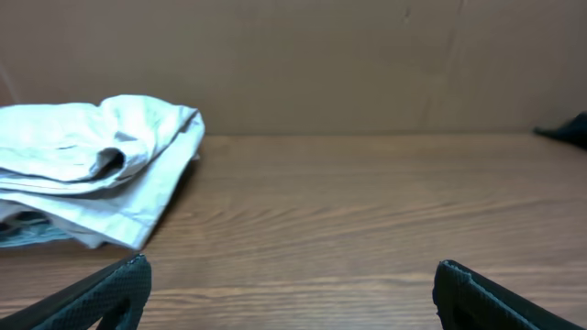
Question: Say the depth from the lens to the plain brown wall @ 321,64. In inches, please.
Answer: About 22.0 in from the camera.

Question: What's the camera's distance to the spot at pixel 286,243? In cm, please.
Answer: Roughly 35.4 cm.

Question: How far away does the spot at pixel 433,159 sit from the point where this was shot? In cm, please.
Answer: Looks like 56.0 cm.

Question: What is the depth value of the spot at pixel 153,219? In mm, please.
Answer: Close to 336 mm.

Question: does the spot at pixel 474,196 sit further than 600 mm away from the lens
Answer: no

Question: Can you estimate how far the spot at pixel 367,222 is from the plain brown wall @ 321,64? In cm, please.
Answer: It comes to 31.6 cm.

